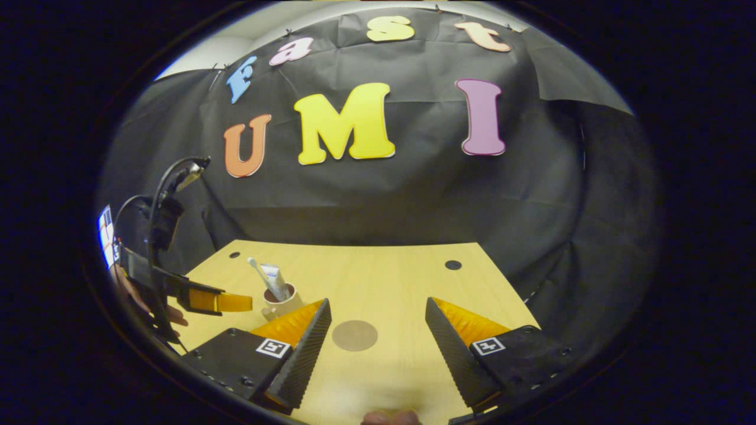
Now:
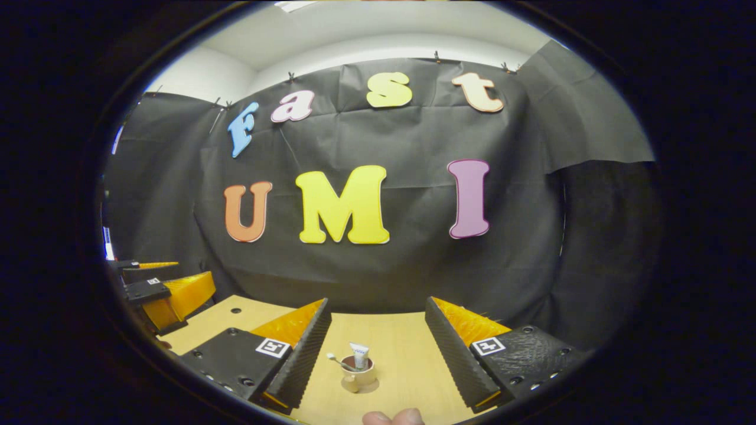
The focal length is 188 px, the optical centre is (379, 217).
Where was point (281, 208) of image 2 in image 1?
[280, 135]
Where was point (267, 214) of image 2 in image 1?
[266, 144]
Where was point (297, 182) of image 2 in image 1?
[296, 106]
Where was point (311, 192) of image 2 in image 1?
[310, 113]
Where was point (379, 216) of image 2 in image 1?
[383, 129]
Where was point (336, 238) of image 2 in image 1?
[337, 155]
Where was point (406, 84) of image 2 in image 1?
[408, 24]
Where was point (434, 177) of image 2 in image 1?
[442, 94]
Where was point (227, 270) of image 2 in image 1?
[227, 211]
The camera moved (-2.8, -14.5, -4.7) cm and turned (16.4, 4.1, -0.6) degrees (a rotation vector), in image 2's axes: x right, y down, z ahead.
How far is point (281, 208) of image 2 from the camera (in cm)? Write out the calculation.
Same point in image 1: (280, 135)
Lens distortion: too large to triangulate
Estimated depth ≈ 69.0 cm
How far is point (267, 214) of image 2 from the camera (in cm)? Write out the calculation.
Same point in image 1: (266, 144)
Lens distortion: too large to triangulate
Estimated depth ≈ 69.2 cm
